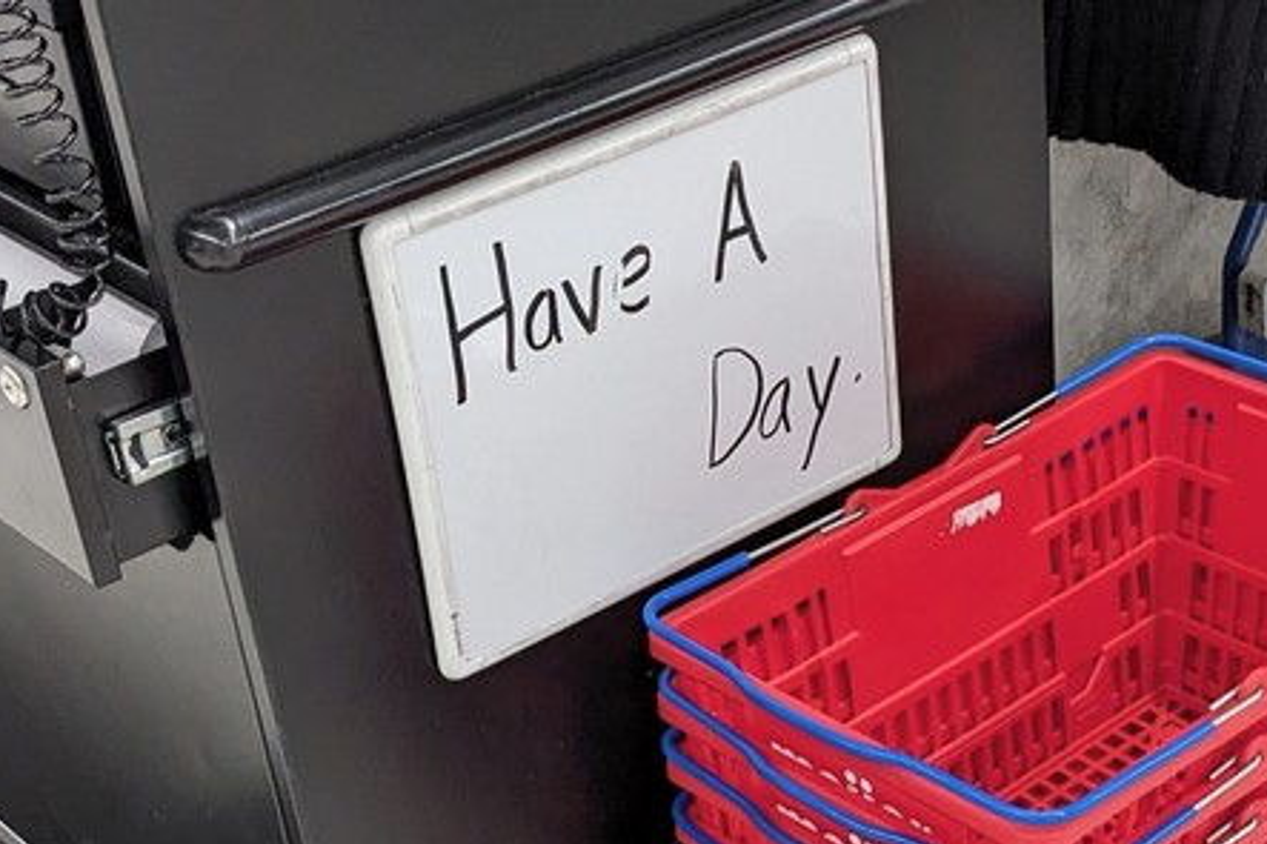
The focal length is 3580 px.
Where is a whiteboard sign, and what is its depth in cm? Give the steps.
Location: (636, 347)
Opposite edges: (424, 576), (876, 78)
Size in the image = √((876 - 424)² + (576 - 78)²) = 673 px
Physical size ≈ 37.6 cm
Distance = focal length · physical size / size in the image = 3580 · 37.6 / 673 = 200.0 cm
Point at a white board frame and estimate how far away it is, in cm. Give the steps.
Location: (539, 178)
Opposite edges: (424, 585), (853, 35)
Size in the image = √((853 - 424)² + (585 - 35)²) = 698 px
Physical size ≈ 37.6 cm
Distance = focal length · physical size / size in the image = 3580 · 37.6 / 698 = 192.8 cm
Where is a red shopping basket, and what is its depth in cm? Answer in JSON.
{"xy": [1102, 607], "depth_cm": 232.5}
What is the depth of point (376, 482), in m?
1.921
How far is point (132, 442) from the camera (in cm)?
185.0
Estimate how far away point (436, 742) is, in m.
2.016
